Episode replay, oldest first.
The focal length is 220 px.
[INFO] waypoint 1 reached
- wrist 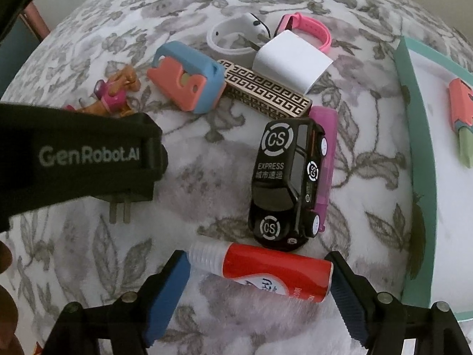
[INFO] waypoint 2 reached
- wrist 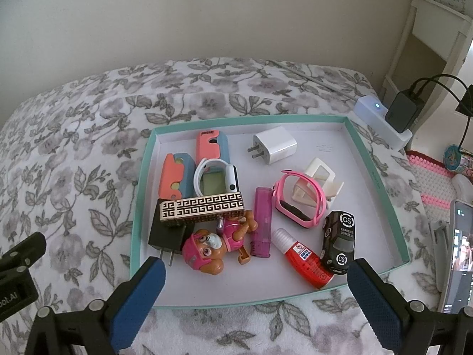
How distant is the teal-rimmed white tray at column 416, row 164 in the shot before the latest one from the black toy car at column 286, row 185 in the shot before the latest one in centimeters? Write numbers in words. Ten centimetres.
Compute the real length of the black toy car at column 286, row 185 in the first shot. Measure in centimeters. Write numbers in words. Seven centimetres.
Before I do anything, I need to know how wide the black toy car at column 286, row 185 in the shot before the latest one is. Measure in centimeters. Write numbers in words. Three centimetres.
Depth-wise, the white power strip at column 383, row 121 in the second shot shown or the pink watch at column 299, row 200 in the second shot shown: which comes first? The pink watch.
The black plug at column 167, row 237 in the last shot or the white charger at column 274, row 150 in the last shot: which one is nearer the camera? The black plug.
